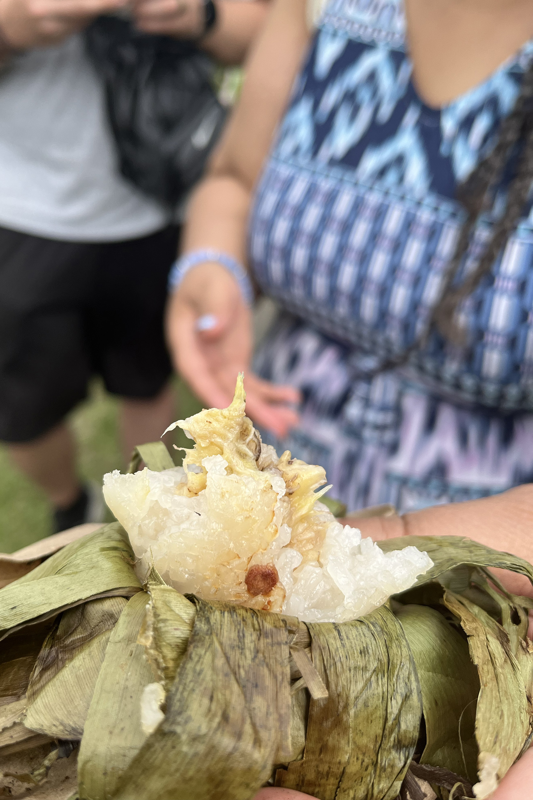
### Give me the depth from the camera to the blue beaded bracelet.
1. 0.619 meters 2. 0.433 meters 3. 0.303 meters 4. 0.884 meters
1

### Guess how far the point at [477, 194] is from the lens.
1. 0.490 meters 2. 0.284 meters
1

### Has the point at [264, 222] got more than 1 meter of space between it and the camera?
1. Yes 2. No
2

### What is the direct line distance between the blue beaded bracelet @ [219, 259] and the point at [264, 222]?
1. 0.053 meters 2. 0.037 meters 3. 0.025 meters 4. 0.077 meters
1

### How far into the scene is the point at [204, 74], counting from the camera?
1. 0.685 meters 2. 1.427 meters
1

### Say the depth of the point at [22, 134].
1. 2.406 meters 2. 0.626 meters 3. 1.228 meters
2

